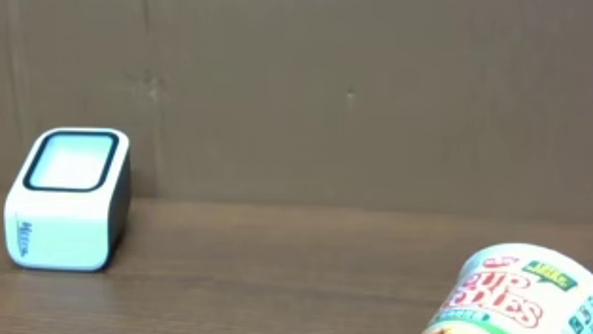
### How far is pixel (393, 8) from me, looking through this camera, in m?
0.573 m.

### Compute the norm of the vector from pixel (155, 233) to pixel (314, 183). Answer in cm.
16.9 cm.

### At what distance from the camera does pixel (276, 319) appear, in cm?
44.2 cm.

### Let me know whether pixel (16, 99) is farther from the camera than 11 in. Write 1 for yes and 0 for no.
1

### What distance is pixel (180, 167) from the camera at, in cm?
63.2 cm.

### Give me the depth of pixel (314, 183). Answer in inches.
24.8 in.

